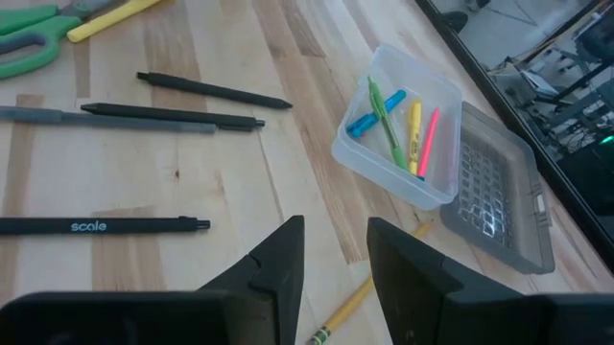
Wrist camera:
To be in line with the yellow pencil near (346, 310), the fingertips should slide 19mm to the right.
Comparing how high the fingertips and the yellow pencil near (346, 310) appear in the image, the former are higher.
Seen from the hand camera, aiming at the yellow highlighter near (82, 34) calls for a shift up.
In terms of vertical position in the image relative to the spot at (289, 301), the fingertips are further up.
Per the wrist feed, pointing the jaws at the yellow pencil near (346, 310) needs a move down.
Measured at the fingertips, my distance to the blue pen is 254mm.
